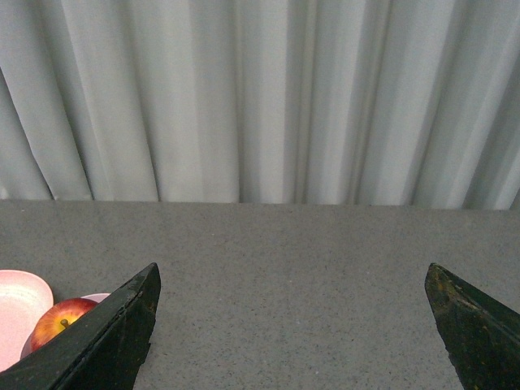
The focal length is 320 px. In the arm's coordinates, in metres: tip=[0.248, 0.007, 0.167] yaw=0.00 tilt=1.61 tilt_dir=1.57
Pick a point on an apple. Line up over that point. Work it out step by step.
Apple: pixel (59, 317)
Where the gripper would land: below the image
Gap right in the image ≈ -0.220 m
Gap up in the image ≈ 0.158 m
Image right, in the arm's axes = (cos(yaw), sin(yaw)) = (cos(0.00), sin(0.00)) = (1.000, 0.000)
Image up, in the arm's axes = (-sin(yaw), cos(yaw)) = (0.000, 1.000)
Move = gap right × image right + gap up × image up = -0.220 × (1.000, 0.000) + 0.158 × (0.000, 1.000) = (-0.220, 0.158) m
New position = tip + move = (0.248, 0.007) + (-0.220, 0.158) = (0.028, 0.165) m
Length of the move = √((-0.220)² + 0.158²) = 0.271 m
Lined up already (within 0.02 m)? 0.271 ≥ 0.02, so no
